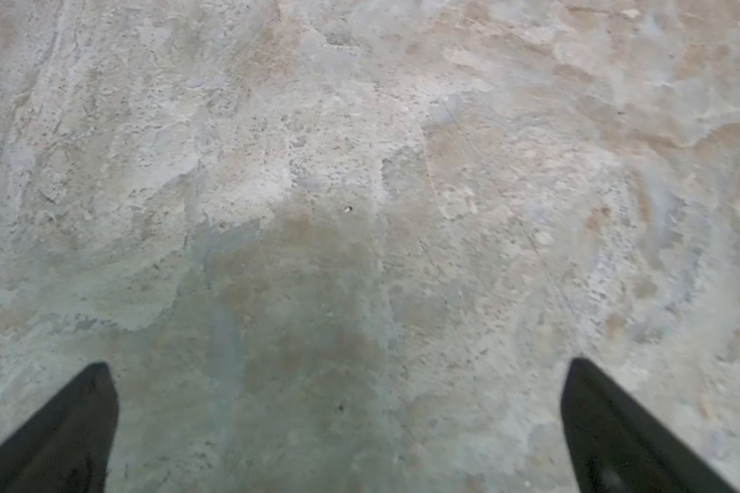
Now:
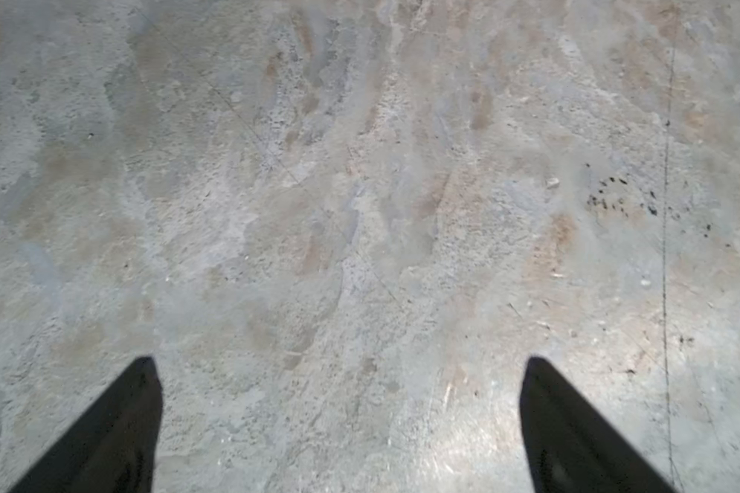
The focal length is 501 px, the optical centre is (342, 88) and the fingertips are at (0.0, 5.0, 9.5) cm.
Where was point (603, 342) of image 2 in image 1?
out of view
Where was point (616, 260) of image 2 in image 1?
out of view
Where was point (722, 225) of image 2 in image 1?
out of view
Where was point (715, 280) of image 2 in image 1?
out of view
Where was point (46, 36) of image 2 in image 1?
[335, 90]
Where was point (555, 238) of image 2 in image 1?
out of view
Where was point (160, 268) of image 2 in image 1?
[388, 436]
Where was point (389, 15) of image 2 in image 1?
out of view
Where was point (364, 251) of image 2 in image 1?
out of view
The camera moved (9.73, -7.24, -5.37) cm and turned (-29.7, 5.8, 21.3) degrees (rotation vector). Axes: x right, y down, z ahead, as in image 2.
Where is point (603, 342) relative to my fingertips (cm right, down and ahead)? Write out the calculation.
In image 1: out of view, so can't triangulate
Estimated depth ≈ 22.1 cm
Right of the camera ≈ 11.5 cm
Down from the camera ≈ 10.5 cm
From the fingertips = (right, down, depth) − fingertips = (11.5, 10.5, 22.1) − (0.0, 5.0, 9.5) = (11.5, 5.5, 12.6) cm
Is that point where the fingertips would close? no
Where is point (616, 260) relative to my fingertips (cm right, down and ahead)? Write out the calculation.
In image 1: out of view, so can't triangulate
Estimated depth ≈ 22.3 cm
Right of the camera ≈ 12.2 cm
Down from the camera ≈ 7.2 cm
From the fingertips = (right, down, depth) − fingertips = (12.2, 7.2, 22.3) − (0.0, 5.0, 9.5) = (12.2, 2.2, 12.8) cm
Is that point where the fingertips would close? no
